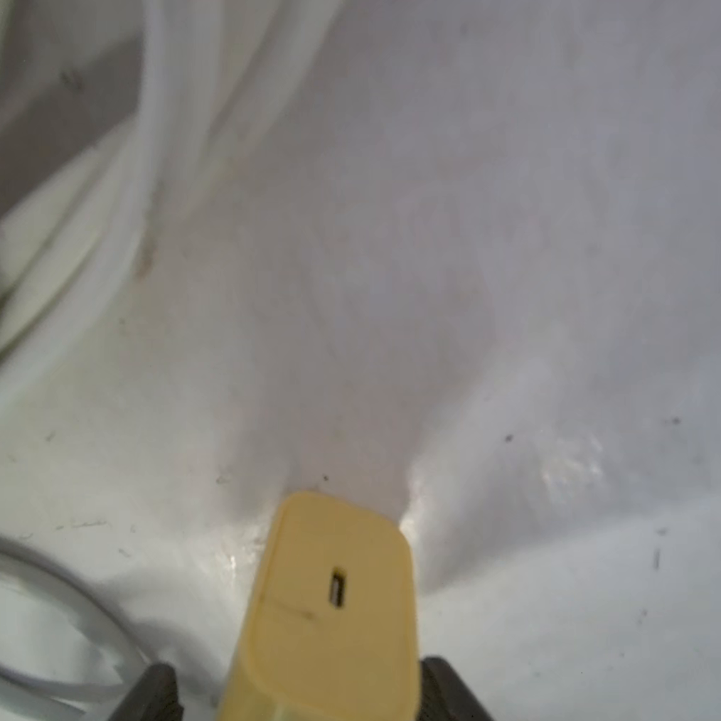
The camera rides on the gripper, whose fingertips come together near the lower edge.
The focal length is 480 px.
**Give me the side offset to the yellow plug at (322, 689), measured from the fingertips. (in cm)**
0.4 centimeters right.

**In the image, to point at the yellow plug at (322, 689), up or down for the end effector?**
Up.

